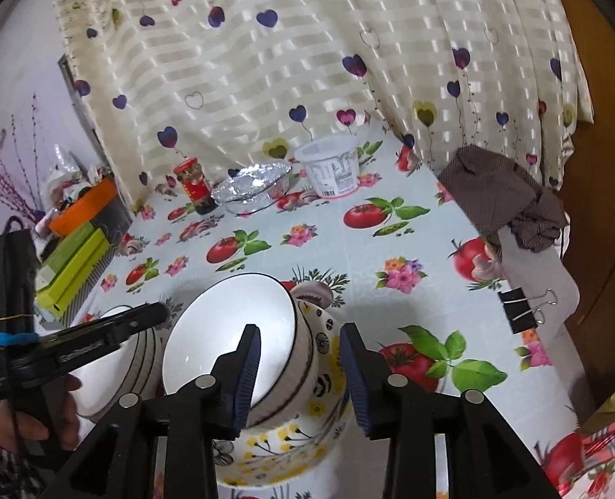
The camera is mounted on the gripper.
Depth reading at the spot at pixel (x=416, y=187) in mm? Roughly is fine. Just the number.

397

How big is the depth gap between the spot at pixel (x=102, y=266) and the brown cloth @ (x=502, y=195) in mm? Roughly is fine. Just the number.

109

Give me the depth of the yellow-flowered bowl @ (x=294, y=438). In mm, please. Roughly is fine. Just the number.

171

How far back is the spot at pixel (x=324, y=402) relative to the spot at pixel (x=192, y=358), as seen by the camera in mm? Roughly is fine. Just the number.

34

